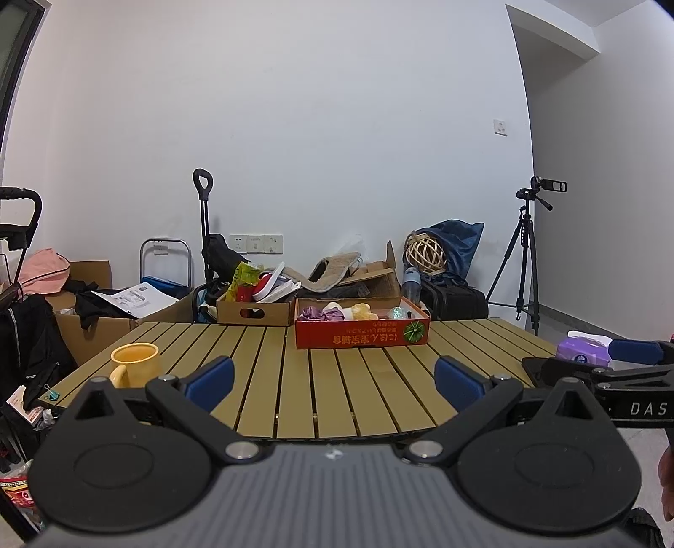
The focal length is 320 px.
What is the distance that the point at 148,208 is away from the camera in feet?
4.50

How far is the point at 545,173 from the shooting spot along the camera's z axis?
7.595ft

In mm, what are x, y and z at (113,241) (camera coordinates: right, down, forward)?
(-1193, -216, 1377)

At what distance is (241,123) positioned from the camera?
1.35 m

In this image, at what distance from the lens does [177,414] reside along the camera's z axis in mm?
70

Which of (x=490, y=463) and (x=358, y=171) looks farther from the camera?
(x=358, y=171)

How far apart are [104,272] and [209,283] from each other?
0.79 meters

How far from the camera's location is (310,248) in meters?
1.48

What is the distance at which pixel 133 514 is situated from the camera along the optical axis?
33 mm

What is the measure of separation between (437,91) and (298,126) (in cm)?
76.5

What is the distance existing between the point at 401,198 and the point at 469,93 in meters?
0.76

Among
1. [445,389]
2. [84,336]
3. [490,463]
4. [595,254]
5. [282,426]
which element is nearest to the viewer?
[490,463]

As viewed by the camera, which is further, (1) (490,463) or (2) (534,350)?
(2) (534,350)

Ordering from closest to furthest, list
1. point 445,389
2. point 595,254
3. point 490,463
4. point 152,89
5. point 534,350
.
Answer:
point 490,463
point 445,389
point 534,350
point 152,89
point 595,254

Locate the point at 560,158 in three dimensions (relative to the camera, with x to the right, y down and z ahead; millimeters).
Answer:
(2017, -1104, 2115)

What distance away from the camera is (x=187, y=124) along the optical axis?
1319 millimetres

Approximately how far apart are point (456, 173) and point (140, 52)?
1.93 metres

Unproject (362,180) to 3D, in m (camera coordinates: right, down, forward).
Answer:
(0.127, -0.484, 1.442)

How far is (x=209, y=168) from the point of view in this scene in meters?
1.37

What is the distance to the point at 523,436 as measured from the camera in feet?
0.18

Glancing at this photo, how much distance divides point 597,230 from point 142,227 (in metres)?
3.11

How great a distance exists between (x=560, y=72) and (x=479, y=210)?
213.5 cm

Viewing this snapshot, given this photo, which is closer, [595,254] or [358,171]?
[358,171]
